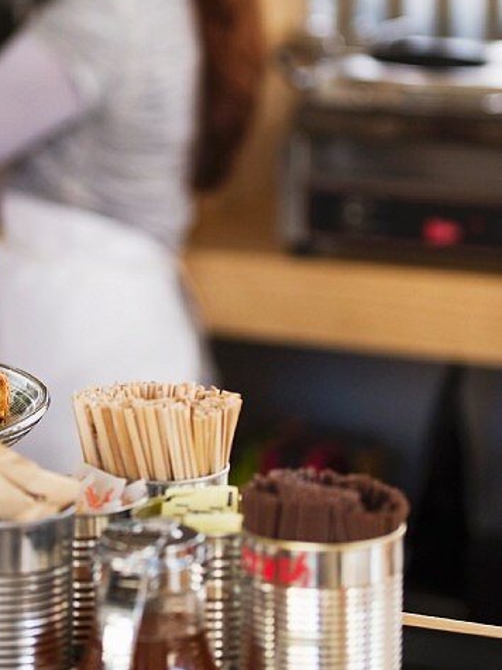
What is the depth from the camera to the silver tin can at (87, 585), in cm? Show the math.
Edge pixels: (97, 513), (73, 656)
True size across the view ≈ 7.1 cm
Size in pixels = √((97 − 73)² + (656 − 513)²) = 145 px
Focal length ≈ 3700 px
Distance = focal length × true size / size in pixels = 3700 × 7.1 / 145 = 181.2 cm
